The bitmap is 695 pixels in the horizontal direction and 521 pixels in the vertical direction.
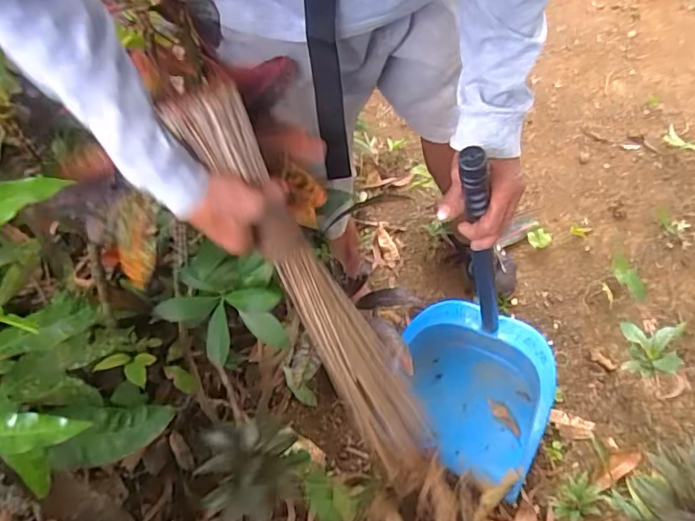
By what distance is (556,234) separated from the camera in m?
1.224

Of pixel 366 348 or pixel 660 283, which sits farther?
pixel 660 283

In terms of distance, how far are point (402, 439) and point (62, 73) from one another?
666 millimetres

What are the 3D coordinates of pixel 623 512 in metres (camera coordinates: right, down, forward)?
(0.425, 0.388, 0.773)

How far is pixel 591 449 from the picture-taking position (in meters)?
0.944

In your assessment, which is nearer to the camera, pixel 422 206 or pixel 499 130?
pixel 499 130

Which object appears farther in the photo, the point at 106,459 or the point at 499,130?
the point at 106,459

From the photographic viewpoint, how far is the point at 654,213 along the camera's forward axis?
4.063ft

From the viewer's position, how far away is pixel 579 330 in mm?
1086

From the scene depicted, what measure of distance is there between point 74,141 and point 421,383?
70.3 cm

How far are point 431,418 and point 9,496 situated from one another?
794 mm

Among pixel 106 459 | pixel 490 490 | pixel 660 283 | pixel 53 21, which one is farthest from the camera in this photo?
pixel 660 283

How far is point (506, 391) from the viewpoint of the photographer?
3.184 feet

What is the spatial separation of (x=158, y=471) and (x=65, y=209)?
2.020ft

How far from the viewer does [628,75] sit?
4.845 feet

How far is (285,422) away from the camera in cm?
105.6

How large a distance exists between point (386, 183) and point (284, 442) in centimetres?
74.3

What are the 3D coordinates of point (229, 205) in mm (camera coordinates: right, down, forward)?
(-110, -52, 498)

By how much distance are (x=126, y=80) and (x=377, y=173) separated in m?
0.926

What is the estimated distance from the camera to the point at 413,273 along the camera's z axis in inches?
47.51

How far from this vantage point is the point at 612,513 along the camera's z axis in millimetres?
817

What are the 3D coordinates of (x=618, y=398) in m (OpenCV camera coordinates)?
(0.539, 0.275, 1.000)

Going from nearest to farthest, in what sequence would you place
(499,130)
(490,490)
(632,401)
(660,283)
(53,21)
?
(53,21) < (499,130) < (490,490) < (632,401) < (660,283)
